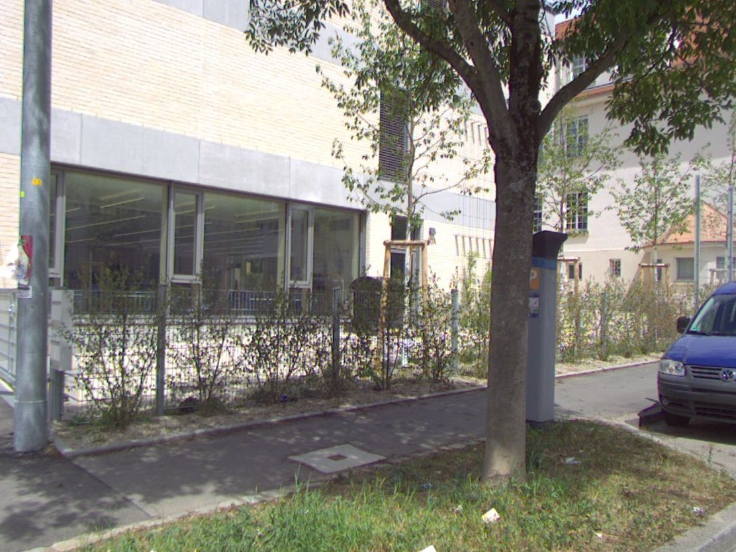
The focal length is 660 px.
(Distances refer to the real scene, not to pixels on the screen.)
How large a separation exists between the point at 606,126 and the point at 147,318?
119 feet

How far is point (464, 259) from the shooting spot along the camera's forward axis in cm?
2111

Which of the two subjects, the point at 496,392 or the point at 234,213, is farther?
the point at 234,213

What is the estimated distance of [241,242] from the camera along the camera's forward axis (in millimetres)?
28461

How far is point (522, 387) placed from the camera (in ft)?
22.1

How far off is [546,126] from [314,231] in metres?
12.3

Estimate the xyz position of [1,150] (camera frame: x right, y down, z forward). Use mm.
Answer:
(-6475, -2148, 10952)

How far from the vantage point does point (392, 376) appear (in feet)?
28.1

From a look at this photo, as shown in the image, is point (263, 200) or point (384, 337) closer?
point (384, 337)

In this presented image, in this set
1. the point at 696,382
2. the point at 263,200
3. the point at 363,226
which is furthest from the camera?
the point at 363,226

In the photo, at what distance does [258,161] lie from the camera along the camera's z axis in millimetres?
15173

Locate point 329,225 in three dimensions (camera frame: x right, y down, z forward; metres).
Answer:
(-1.15, -1.44, 19.33)

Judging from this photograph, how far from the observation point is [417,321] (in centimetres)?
905

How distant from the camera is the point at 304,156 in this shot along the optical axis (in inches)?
640

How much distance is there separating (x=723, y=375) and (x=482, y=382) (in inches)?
113

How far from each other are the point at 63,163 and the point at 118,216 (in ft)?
24.7

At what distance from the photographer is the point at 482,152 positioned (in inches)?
861

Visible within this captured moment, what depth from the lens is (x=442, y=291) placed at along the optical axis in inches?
351

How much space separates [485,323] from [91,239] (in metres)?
22.7

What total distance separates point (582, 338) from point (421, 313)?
508 centimetres

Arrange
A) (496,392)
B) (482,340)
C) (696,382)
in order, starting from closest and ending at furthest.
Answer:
1. (696,382)
2. (496,392)
3. (482,340)

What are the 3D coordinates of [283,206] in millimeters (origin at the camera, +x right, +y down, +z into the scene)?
(-2122, -1672, 16313)

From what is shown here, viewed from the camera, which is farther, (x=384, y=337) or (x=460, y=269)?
(x=460, y=269)
